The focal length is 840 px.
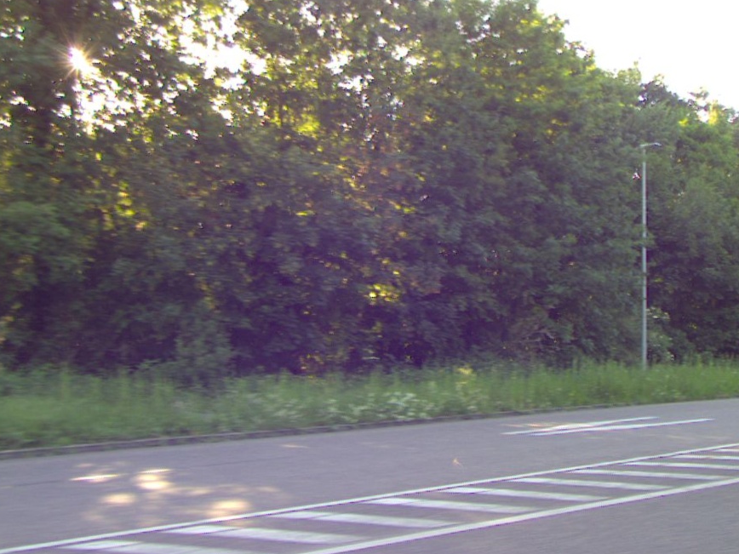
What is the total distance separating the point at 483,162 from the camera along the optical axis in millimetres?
27465

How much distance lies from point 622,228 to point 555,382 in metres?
11.8

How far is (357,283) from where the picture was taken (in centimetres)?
2251

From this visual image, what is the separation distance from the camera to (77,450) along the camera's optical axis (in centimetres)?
1158

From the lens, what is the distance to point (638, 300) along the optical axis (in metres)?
31.7

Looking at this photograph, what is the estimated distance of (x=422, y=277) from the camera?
2355cm

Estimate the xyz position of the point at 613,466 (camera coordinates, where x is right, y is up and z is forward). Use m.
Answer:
(2.60, -1.95, 8.97)

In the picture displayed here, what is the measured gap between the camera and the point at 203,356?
20.3 m

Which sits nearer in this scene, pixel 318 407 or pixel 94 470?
pixel 94 470

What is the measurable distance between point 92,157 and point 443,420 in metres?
11.4

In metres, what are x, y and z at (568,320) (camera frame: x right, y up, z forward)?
(6.88, -1.47, 29.38)

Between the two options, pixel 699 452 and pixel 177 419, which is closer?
pixel 699 452

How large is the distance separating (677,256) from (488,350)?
557 inches

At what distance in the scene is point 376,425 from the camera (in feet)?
49.2

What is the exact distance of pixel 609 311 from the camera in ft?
107

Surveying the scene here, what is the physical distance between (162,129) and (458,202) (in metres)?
8.83

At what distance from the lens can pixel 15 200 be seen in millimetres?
17694

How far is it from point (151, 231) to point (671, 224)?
968 inches

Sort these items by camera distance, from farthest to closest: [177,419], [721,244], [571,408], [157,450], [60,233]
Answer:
[721,244], [60,233], [571,408], [177,419], [157,450]

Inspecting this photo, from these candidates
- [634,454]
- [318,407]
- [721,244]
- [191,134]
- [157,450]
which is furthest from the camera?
[721,244]

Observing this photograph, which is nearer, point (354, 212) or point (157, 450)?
point (157, 450)

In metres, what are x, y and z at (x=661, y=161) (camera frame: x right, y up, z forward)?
(13.31, 5.05, 39.01)

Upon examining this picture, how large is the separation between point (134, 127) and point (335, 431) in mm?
11889
